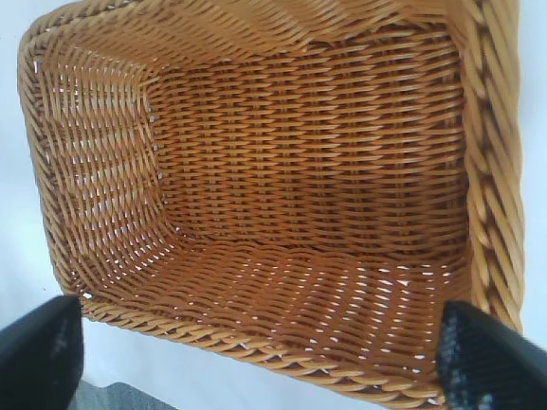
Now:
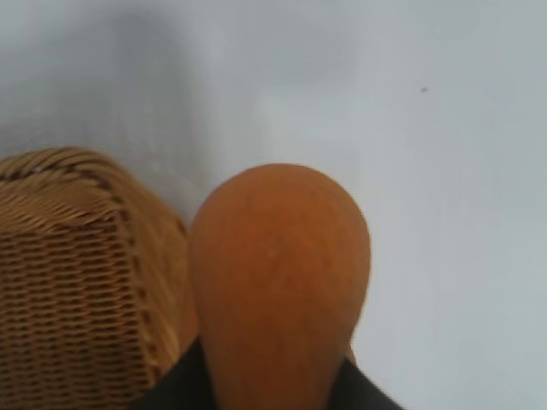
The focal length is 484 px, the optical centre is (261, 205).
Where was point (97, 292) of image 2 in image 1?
[353, 119]
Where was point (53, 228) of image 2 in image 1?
[310, 45]
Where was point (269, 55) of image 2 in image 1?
out of view
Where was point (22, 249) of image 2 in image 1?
[272, 72]
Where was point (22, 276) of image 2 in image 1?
[270, 101]
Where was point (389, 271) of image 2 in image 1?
out of view
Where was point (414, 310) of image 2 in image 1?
out of view
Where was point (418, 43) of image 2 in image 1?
out of view
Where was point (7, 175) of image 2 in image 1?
out of view
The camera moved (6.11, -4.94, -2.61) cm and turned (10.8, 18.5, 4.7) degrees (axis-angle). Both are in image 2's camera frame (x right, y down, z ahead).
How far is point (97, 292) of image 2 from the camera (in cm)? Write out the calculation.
Same point in image 1: (353, 119)
Lens distortion: small
Corrected for the turn = (353, 119) rotated by (-10.8, -18.5, -4.7) degrees = (191, 211)
Parallax in x = 191 - 97 = 94 px
Pixels from centre = 191 - 261 = -70 px
Depth = (focal length · move right - pixels from centre · move ahead) / parallax = (484 · 6.11 - (-70) · (-2.61)) / 94 = (2957.24 - 182.7) / 94 = 2774.54 / 94 = 29.5 cm
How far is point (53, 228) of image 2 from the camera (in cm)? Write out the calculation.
Same point in image 1: (310, 45)
Lens distortion: small
Corrected for the turn = (310, 45) rotated by (-10.8, -18.5, -4.7) degrees = (143, 142)
Parallax in x = 143 - 53 = 90 px
Pixels from centre = 143 - 261 = -118 px
Depth = (focal length · move right - pixels from centre · move ahead) / parallax = (484 · 6.11 - (-118) · (-2.61)) / 90 = (2957.24 - 307.98) / 90 = 2649.26 / 90 = 29.4 cm
